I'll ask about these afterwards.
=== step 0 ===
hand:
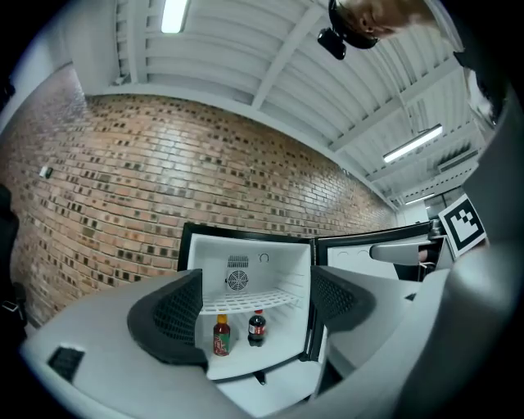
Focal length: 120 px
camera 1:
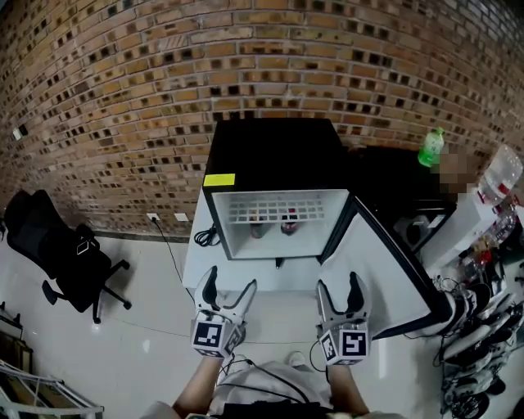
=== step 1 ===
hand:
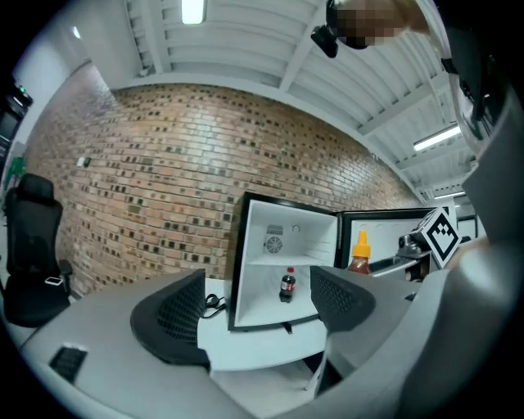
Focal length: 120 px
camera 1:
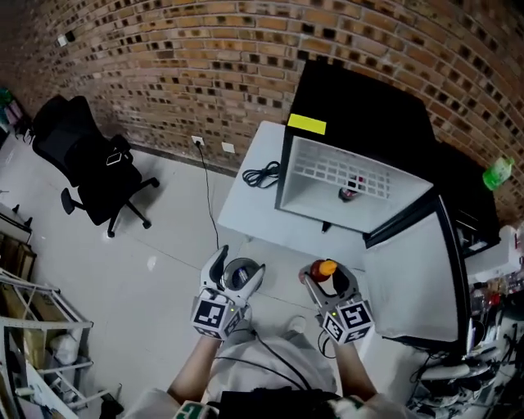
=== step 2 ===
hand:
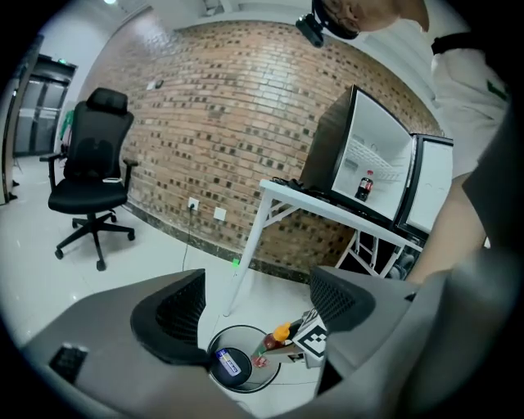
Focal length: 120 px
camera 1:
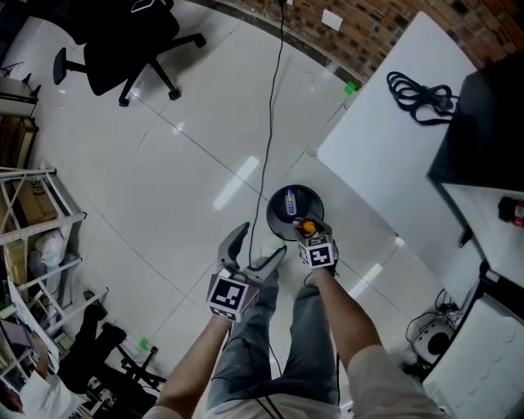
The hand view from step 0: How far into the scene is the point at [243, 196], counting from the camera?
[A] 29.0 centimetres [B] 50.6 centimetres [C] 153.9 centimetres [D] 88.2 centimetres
[D]
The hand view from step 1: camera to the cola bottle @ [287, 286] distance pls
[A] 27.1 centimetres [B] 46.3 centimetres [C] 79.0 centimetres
[B]
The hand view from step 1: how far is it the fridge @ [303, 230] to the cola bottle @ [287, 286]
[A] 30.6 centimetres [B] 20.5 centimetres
[A]
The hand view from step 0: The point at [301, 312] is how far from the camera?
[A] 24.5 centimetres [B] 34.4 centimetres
[B]
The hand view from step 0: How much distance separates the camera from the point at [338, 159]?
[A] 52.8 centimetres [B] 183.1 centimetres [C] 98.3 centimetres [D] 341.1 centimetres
[B]
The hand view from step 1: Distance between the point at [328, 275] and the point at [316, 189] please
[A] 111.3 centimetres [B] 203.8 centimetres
[A]
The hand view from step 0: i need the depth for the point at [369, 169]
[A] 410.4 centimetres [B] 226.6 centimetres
[B]
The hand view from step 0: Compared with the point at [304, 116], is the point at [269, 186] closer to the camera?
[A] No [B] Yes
[B]
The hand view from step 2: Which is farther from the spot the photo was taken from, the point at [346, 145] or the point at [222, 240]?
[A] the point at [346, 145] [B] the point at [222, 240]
[B]
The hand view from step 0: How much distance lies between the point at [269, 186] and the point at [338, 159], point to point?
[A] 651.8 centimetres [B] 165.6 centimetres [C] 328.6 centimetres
[B]
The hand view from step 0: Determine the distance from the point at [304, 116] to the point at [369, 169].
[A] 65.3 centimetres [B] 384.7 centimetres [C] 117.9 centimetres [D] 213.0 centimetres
[D]
